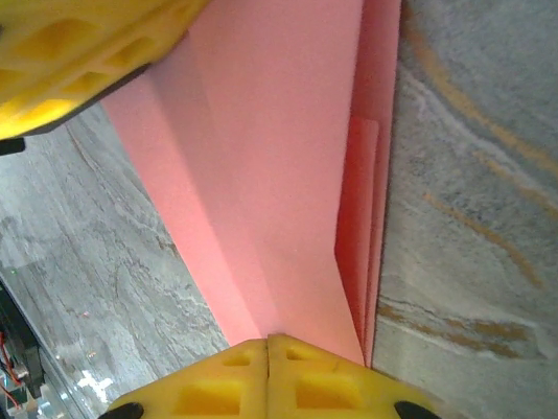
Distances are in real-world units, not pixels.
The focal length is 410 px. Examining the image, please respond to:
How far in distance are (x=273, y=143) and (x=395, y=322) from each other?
0.04 m

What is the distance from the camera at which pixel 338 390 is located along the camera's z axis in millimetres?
72

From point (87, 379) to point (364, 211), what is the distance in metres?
0.23

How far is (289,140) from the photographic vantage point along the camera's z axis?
0.07 m

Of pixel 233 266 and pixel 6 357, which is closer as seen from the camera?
pixel 233 266

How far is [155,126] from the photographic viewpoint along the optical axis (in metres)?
0.11

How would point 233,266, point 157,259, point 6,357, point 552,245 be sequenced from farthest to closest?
point 6,357 > point 157,259 > point 233,266 > point 552,245

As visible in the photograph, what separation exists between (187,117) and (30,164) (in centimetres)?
14.4

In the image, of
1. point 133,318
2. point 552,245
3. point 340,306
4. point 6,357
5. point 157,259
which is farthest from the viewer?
point 6,357

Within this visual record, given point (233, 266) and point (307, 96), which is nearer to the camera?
point (307, 96)

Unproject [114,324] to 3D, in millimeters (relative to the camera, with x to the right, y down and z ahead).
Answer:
(-70, 49, 171)

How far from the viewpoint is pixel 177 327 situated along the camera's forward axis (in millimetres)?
129

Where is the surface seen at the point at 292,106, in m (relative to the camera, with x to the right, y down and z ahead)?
(0.002, -0.018, 0.072)

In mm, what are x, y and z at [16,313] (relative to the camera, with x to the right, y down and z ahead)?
(-222, 89, 336)

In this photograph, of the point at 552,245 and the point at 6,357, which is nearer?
the point at 552,245

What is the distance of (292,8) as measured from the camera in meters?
0.07

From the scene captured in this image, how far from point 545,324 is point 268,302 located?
5.4 cm

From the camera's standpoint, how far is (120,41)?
67 mm

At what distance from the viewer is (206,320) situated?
11.5 centimetres

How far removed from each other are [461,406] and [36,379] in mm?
370

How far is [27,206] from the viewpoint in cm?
22.3

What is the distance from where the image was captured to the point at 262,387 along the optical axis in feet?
0.23

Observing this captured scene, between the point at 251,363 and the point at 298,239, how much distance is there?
25 millimetres
